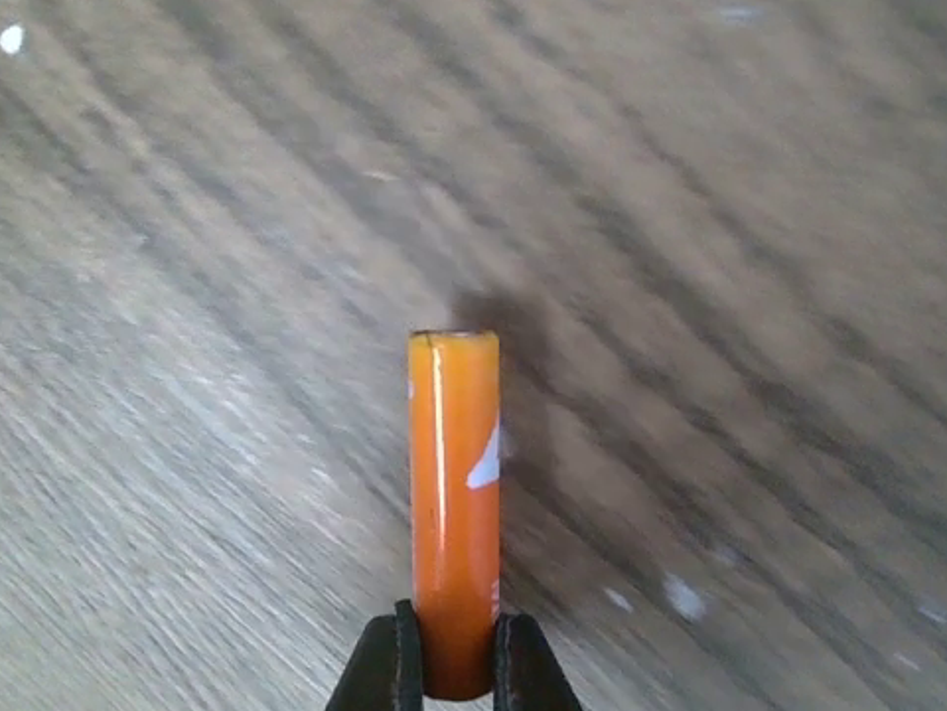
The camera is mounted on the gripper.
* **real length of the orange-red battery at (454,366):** 43mm.
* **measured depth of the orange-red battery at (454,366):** 82mm.
